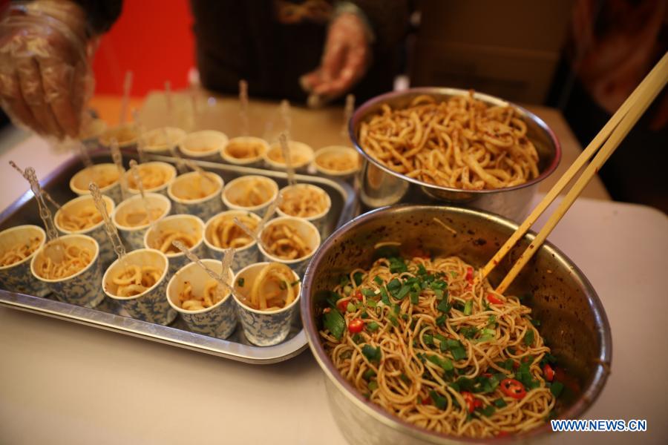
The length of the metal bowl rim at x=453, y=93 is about 10 inches.
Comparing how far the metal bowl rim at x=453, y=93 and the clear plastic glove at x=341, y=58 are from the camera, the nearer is the metal bowl rim.
